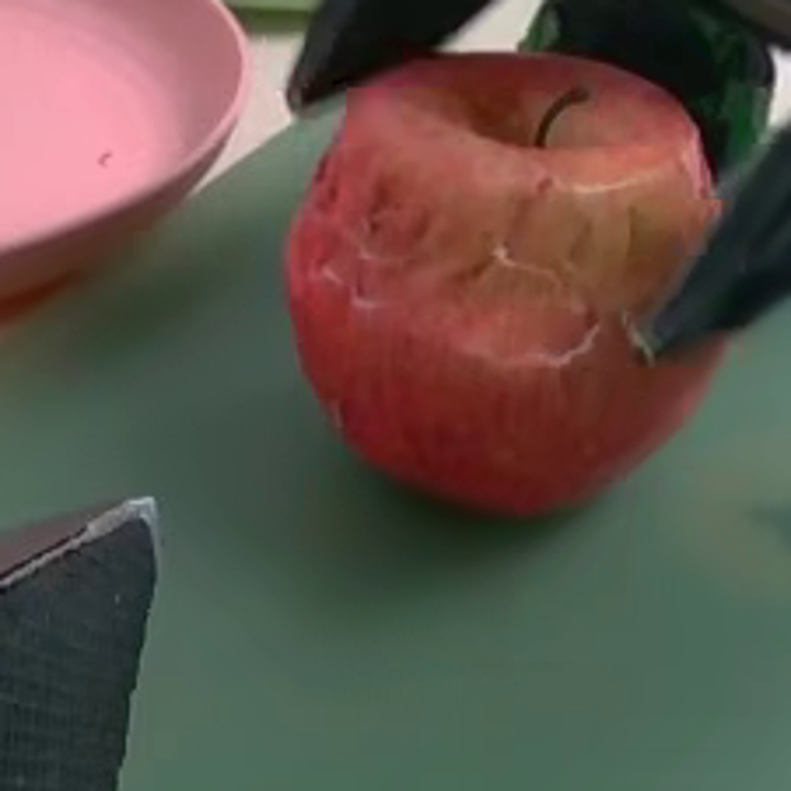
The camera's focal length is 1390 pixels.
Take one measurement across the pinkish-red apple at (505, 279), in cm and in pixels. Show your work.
Physical size ≈ 7.7 cm
Endpoints: (505, 54), (505, 516)
Size in pixels = 516 − 54 = 462 px
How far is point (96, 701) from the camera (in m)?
0.089
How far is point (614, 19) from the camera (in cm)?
28.2
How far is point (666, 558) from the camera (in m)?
0.246
